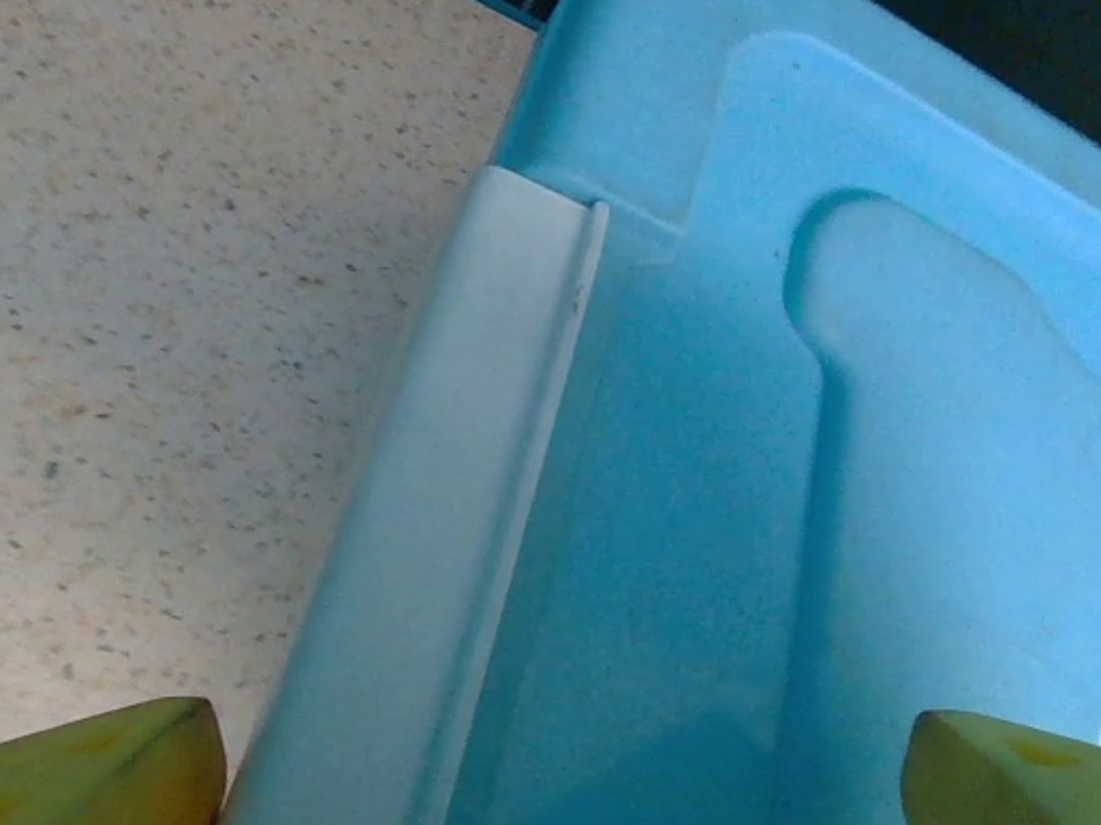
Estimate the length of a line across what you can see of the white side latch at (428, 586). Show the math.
True size ~ 1.8 cm
Edge pixels: (329, 559), (502, 607)
Size in pixels = sqrt((502 - 329)**2 + (607 - 559)**2) = 180 px
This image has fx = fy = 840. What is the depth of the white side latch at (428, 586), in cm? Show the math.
Distance = focal length * true size / size in pixels = 840 * 1.8 / 180 = 8.4 cm
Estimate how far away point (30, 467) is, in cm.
23.4
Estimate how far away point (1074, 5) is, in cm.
32.7
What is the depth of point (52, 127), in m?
0.27
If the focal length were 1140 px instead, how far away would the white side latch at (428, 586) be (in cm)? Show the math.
Distance = focal length * true size / size in pixels = 1140 * 1.8 / 180 = 11.4 cm
